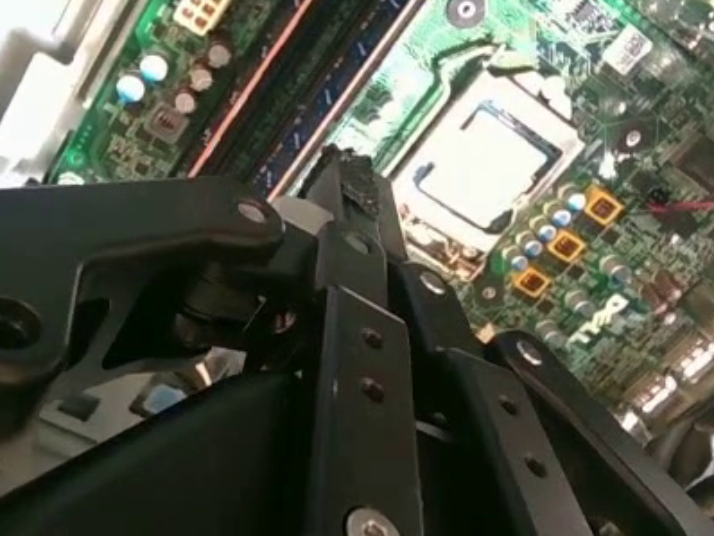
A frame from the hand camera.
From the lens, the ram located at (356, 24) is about 0.195 meters away.
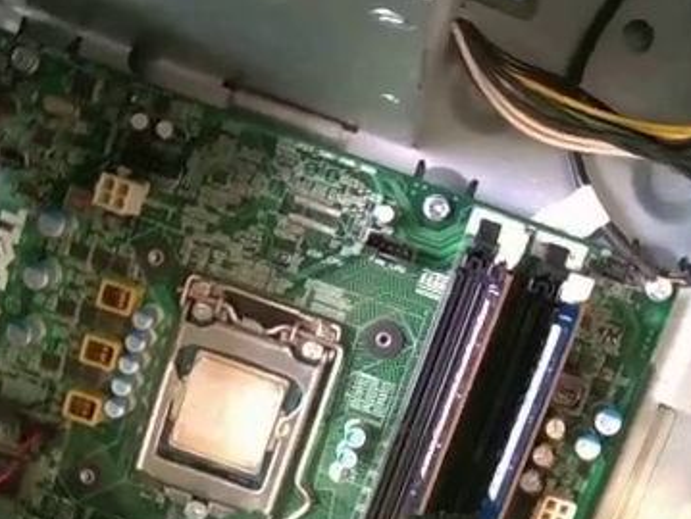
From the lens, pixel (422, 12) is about 0.098 meters away.
